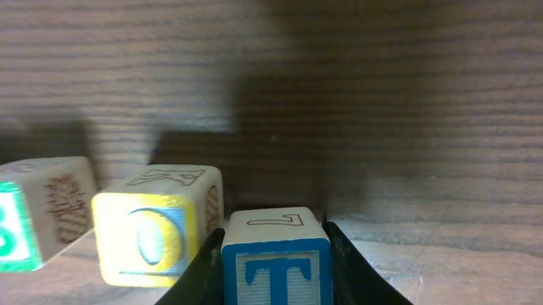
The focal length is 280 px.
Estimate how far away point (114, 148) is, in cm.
10.6
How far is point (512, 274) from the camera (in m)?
0.104
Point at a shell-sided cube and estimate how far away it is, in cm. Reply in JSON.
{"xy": [159, 210], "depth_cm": 7.7}
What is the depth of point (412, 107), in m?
0.094
